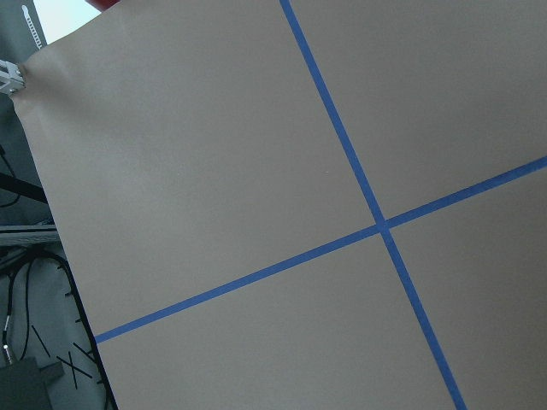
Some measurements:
Am I right that the point at 317,79 is closer to the camera than the point at 99,39, or not?
a: Yes
b: No
Answer: a
how much farther is the point at 72,73 compared to the point at 361,254
a: 9.9 cm
b: 5.4 cm
Answer: a
If you measured straight from the point at 426,305 to the point at 99,39 with a ruler, what would you get?
a: 8.1 cm
b: 52.0 cm
c: 27.9 cm
d: 15.0 cm
Answer: b
Which has the larger depth value, the point at 426,305 or the point at 33,252?
a: the point at 33,252
b: the point at 426,305
Answer: a
Can you tell how far the point at 284,274 is from the camera?
a: 45.6 cm
b: 5.6 cm
c: 22.6 cm
d: 11.2 cm
Answer: a
